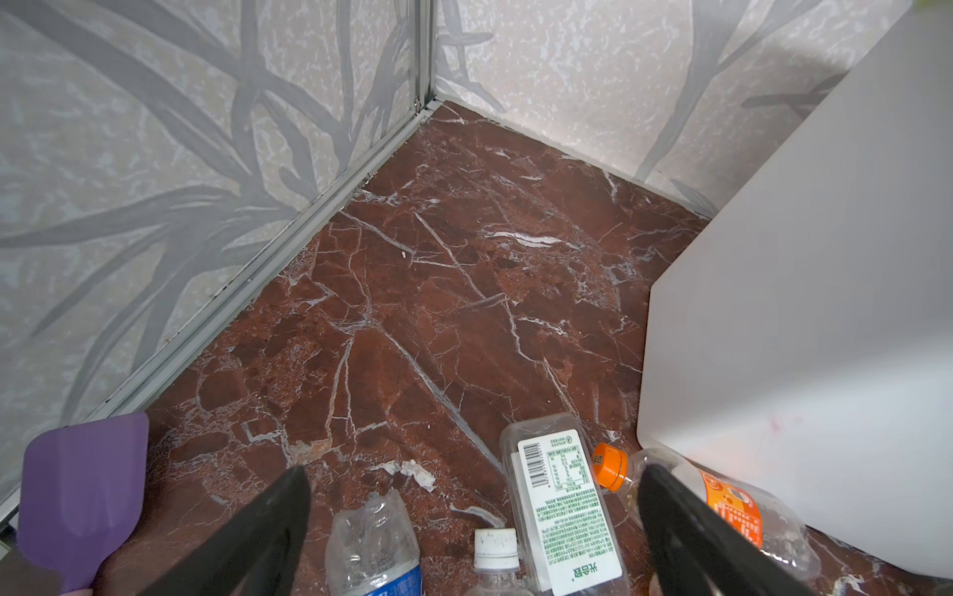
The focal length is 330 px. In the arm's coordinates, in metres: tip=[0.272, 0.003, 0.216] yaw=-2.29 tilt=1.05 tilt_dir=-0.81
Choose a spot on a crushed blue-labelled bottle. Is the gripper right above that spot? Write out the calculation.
Crushed blue-labelled bottle: pixel (371, 547)
Going straight down, the gripper lands at: (429, 515)
Gap right in the picture: about -0.038 m
Gap up in the picture: about -0.019 m
Picture right, in the arm's axes = (cos(yaw), sin(yaw)) = (cos(-2.29), sin(-2.29)) = (-0.659, -0.752)
Picture up, in the arm's axes = (-sin(yaw), cos(yaw)) = (0.752, -0.659)
Move = gap right * picture right + gap up * picture up = -0.038 * (-0.659, -0.752) + (-0.019) * (0.752, -0.659) = (0.011, 0.041) m
Target = tip + move = (0.272, 0.003) + (0.011, 0.041) = (0.283, 0.044) m
Distance to move = sqrt(0.011^2 + 0.041^2) = 0.042 m
Lined up (within 0.02 m)? 0.042 >= 0.02, so no
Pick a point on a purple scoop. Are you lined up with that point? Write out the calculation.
Purple scoop: pixel (82, 495)
Going straight down, the gripper lands at: (429, 515)
Gap right in the picture: about -0.238 m
Gap up in the picture: about 0.009 m
Picture right, in the arm's axes = (cos(yaw), sin(yaw)) = (cos(-2.29), sin(-2.29)) = (-0.659, -0.752)
Picture up, in the arm's axes = (-sin(yaw), cos(yaw)) = (0.752, -0.659)
Move = gap right * picture right + gap up * picture up = -0.238 * (-0.659, -0.752) + 0.009 * (0.752, -0.659) = (0.164, 0.173) m
Target = tip + move = (0.272, 0.003) + (0.164, 0.173) = (0.436, 0.176) m
Distance to move = sqrt(0.164^2 + 0.173^2) = 0.238 m
Lined up (within 0.02 m)? 0.238 >= 0.02, so no
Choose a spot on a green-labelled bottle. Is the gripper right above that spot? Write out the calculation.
Green-labelled bottle: pixel (562, 510)
Going straight down, the gripper lands at: (429, 515)
Gap right in the picture: about 0.096 m
Gap up in the picture: about 0.001 m
Picture right, in the arm's axes = (cos(yaw), sin(yaw)) = (cos(-2.29), sin(-2.29)) = (-0.659, -0.752)
Picture up, in the arm's axes = (-sin(yaw), cos(yaw)) = (0.752, -0.659)
Move = gap right * picture right + gap up * picture up = 0.096 * (-0.659, -0.752) + 0.001 * (0.752, -0.659) = (-0.063, -0.073) m
Target = tip + move = (0.272, 0.003) + (-0.063, -0.073) = (0.209, -0.070) m
Distance to move = sqrt((-0.063)^2 + (-0.073)^2) = 0.096 m
Lined up (within 0.02 m)? 0.096 >= 0.02, so no
